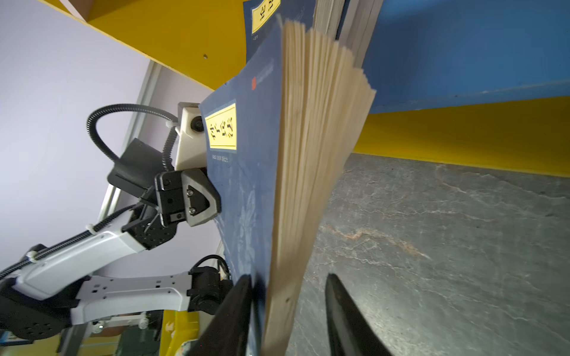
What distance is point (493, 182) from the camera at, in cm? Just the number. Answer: 20.1
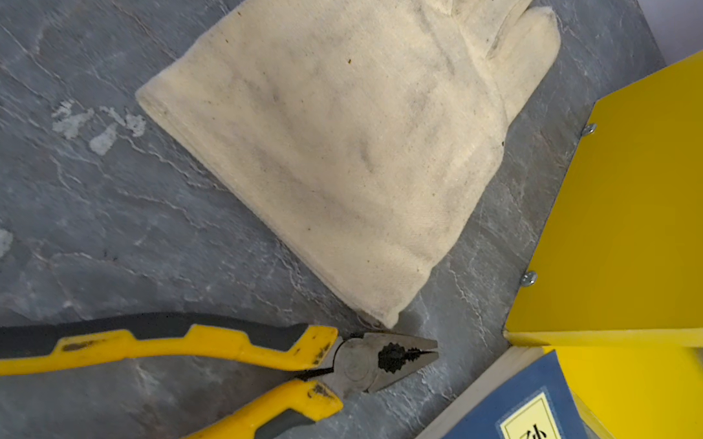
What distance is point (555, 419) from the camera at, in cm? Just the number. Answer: 21.5
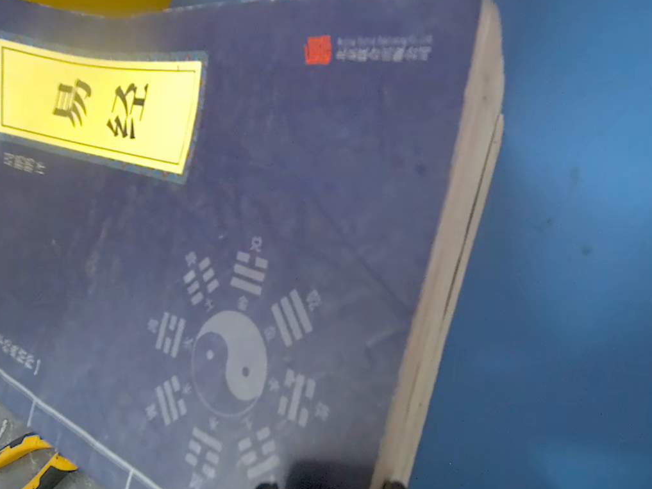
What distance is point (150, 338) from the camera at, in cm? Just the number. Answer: 11.8
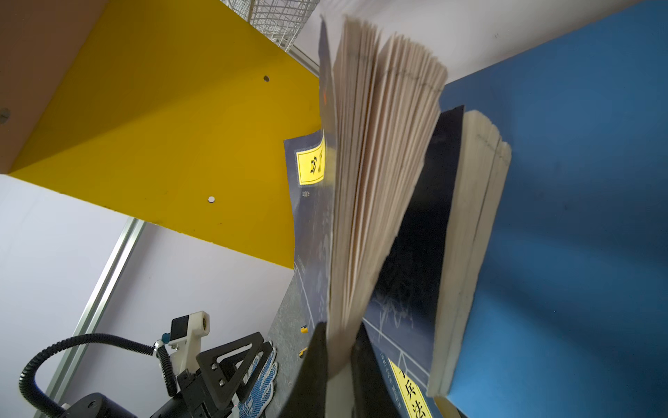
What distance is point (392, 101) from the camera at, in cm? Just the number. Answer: 8.1
